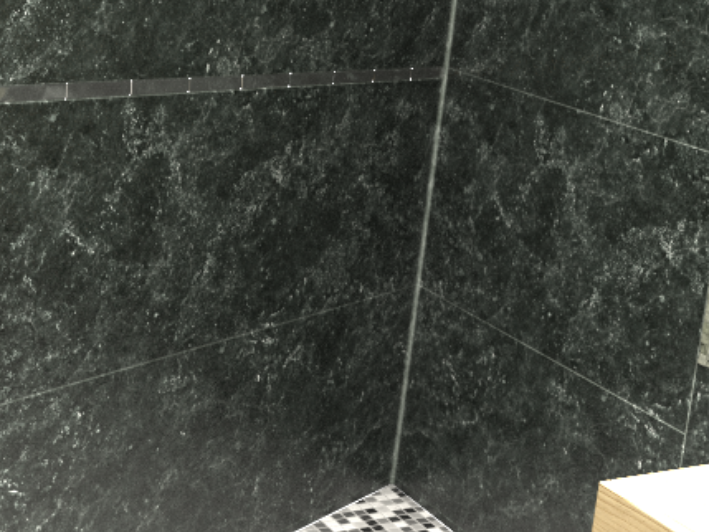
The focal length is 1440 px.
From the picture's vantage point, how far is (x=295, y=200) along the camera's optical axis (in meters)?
3.17

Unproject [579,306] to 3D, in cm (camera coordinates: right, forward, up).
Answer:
(47, 307, -9)

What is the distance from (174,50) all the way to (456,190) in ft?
3.13

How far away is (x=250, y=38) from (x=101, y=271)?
0.54 metres

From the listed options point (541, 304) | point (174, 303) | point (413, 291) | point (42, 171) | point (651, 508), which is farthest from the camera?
point (413, 291)

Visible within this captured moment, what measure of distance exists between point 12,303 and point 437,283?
4.05 feet

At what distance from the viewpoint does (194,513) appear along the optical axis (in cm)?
316

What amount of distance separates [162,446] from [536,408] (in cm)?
79

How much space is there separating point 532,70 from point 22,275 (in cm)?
119

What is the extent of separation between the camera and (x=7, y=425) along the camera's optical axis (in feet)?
8.77

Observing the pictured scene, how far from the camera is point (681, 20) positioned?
2.75 metres

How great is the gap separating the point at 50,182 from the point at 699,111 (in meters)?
1.17

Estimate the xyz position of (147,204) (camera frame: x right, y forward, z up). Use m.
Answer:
(-0.37, 2.81, 0.12)

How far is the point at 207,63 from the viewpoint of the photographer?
2840mm

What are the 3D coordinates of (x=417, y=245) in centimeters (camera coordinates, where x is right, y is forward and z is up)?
(16, 362, 5)

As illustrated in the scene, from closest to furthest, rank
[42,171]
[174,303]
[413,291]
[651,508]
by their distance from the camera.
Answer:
[651,508] → [42,171] → [174,303] → [413,291]

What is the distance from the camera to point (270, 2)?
2.94 meters

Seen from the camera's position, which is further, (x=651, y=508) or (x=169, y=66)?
(x=169, y=66)

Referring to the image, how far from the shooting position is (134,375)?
114 inches

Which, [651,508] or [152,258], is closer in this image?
[651,508]

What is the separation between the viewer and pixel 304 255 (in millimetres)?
3246

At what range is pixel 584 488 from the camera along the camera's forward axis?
307 centimetres

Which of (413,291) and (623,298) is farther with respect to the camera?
(413,291)
